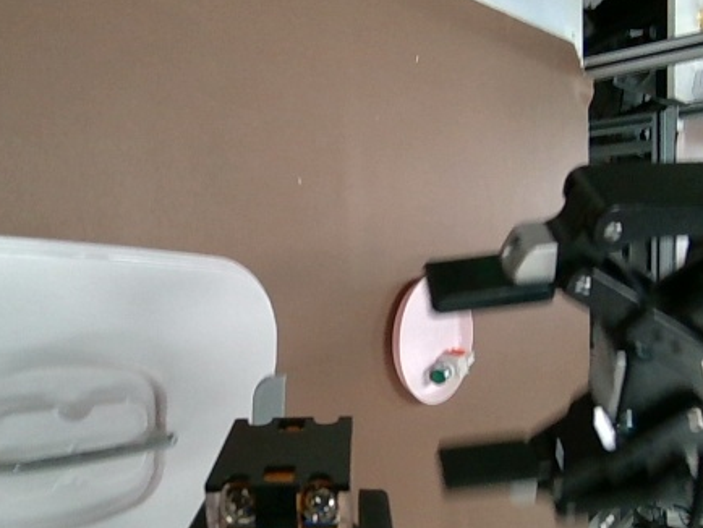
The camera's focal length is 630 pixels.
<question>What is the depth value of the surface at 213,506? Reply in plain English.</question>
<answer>I'd say 11.7 cm.</answer>
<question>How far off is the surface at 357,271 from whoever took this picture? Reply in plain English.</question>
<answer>I'd say 78.4 cm.</answer>
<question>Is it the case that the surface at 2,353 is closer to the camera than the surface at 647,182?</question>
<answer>no</answer>
